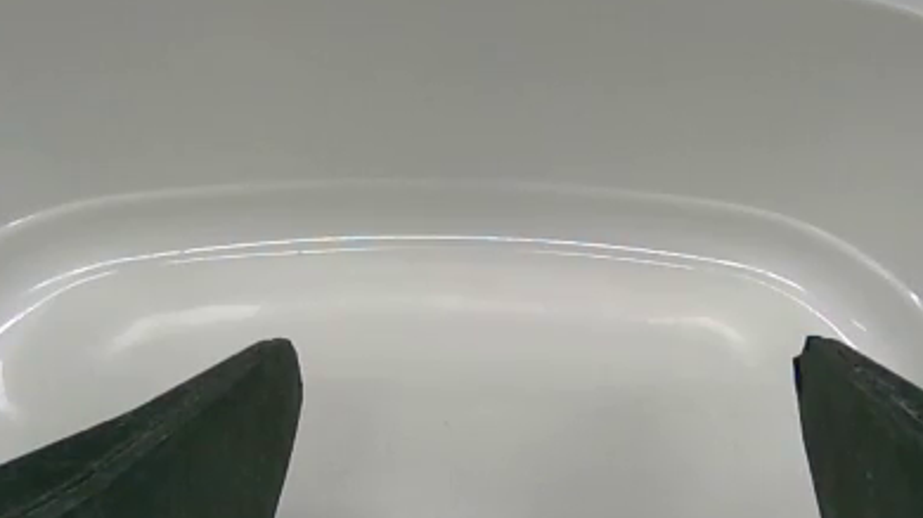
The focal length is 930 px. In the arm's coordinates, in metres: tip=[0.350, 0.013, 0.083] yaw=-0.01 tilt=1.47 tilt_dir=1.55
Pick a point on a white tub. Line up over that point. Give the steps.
White tub: at (545, 190)
Where the gripper would land: (512, 503)
Error right in the picture ~ 0.005 m
Error up in the picture ~ 0.076 m
Picture right, in the arm's axes = (cos(yaw), sin(yaw)) = (cos(-0.01), sin(-0.01)) = (1.000, -0.010)
Picture up, in the arm's axes = (-sin(yaw), cos(yaw)) = (0.010, 1.000)
Move = error right * picture right + error up * picture up = 0.005 * (1.000, -0.010) + 0.076 * (0.010, 1.000) = (0.006, 0.076) m
New position = tip + move = (0.350, 0.013) + (0.006, 0.076) = (0.356, 0.089) m
Distance to move = sqrt(0.006**2 + 0.076**2) = 0.076 m
Lined up before the move (within 0.02 m)? 0.076 >= 0.02, so no
